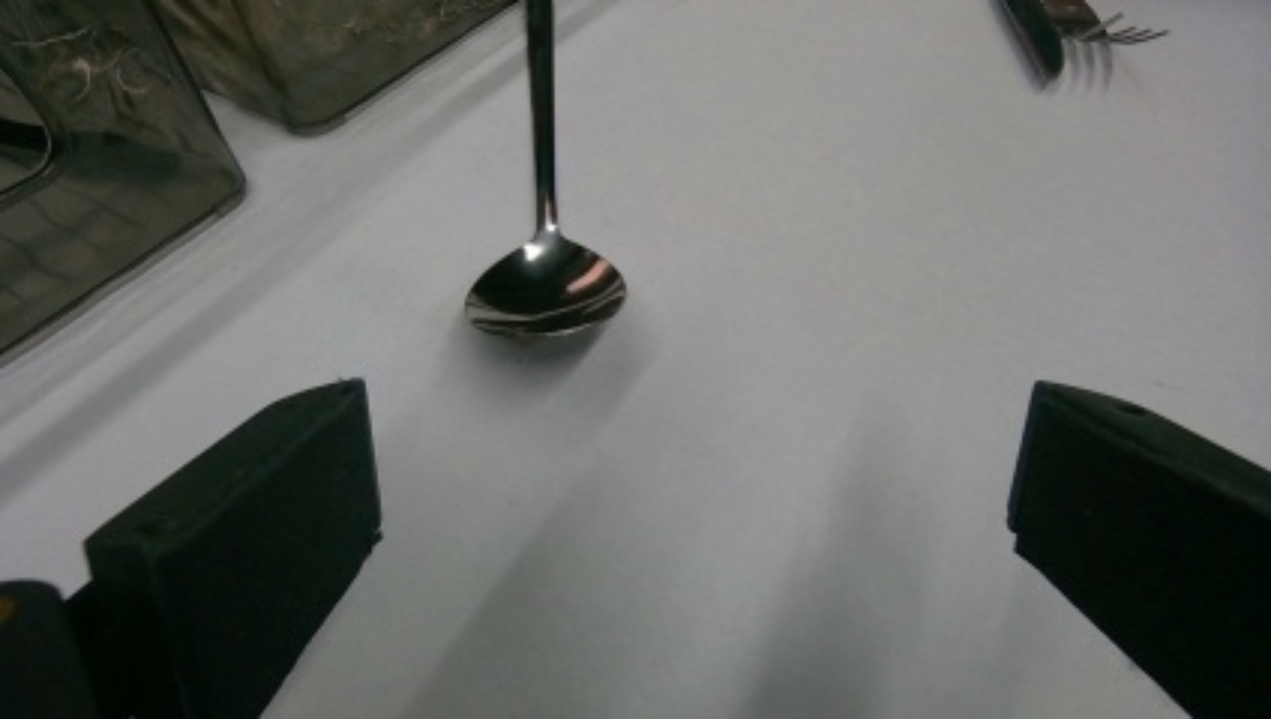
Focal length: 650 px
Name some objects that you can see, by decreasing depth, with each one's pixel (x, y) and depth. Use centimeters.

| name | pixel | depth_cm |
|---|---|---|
| clear plastic container | [307, 67] | 18.4 |
| clear plastic container | [112, 154] | 14.7 |
| silver metal spoon | [553, 286] | 14.3 |

